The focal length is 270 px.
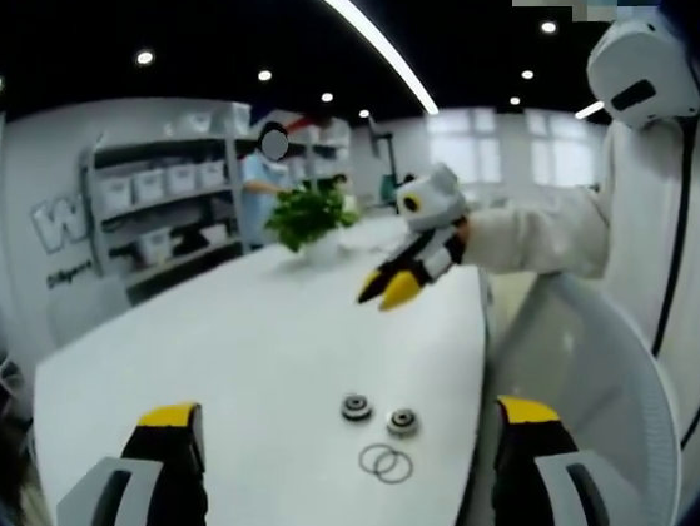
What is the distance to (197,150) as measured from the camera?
7.573 feet

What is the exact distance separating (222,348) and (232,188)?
7.406 feet

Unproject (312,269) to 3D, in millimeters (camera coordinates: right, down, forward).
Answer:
(-139, 25, 982)

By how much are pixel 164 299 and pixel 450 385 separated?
1.024m

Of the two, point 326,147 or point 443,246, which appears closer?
point 443,246

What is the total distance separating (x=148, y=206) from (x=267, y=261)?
1373 millimetres

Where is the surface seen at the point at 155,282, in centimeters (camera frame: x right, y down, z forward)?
(-191.2, 15.9, 212.0)

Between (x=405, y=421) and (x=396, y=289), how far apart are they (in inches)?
6.50

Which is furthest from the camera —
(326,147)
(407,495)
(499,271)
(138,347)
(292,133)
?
(326,147)

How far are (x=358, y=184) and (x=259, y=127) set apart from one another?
8.778 feet

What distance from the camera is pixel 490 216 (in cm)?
32.8

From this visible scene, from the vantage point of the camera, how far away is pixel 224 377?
418 mm

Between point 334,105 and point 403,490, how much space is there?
5.724 meters

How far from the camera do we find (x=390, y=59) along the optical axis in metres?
2.454

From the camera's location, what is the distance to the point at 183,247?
2.172 meters

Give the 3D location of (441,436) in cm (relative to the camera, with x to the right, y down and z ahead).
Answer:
(11.6, 21.2, 26.5)

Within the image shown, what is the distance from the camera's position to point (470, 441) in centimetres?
24.6

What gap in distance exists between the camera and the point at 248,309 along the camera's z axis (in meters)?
0.704

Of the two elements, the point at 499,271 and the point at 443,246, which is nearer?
the point at 443,246

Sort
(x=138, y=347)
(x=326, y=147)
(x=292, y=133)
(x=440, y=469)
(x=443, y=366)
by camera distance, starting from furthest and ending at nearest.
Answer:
1. (x=326, y=147)
2. (x=292, y=133)
3. (x=138, y=347)
4. (x=443, y=366)
5. (x=440, y=469)

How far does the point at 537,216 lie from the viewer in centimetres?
30.8

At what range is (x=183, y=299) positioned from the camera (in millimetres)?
840

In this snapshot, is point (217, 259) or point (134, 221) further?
point (217, 259)
